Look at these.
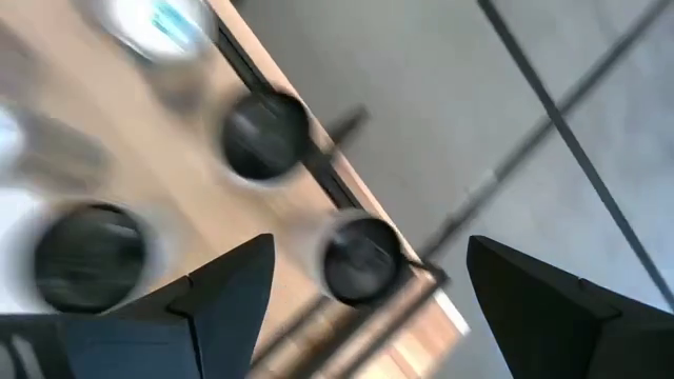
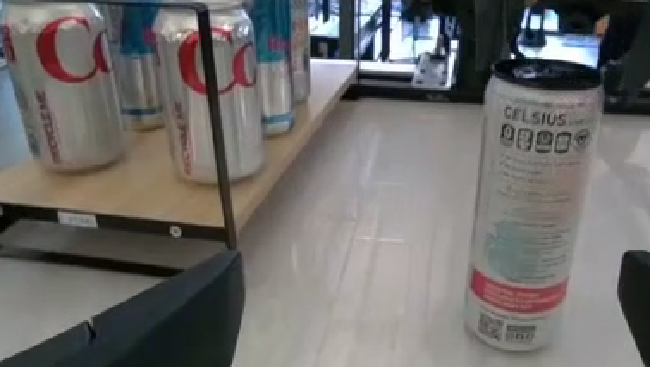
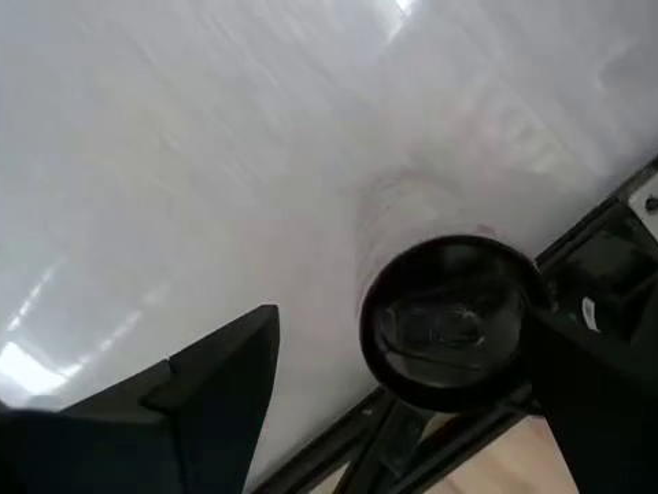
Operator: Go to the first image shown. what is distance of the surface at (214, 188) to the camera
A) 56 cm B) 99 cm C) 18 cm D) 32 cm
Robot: D
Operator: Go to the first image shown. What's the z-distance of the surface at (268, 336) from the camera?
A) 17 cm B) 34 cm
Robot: B
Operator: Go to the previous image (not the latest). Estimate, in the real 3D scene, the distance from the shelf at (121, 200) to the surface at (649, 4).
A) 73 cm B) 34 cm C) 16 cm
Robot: B
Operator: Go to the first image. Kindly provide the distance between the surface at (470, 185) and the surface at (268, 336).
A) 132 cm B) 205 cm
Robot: A
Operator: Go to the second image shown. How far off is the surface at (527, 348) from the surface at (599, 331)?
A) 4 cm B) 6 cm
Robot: B
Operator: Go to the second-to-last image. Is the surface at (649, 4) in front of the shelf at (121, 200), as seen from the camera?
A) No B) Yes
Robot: B
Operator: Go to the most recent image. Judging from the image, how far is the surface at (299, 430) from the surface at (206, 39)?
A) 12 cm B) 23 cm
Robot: B
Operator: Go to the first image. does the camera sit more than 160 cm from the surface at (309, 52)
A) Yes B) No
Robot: B
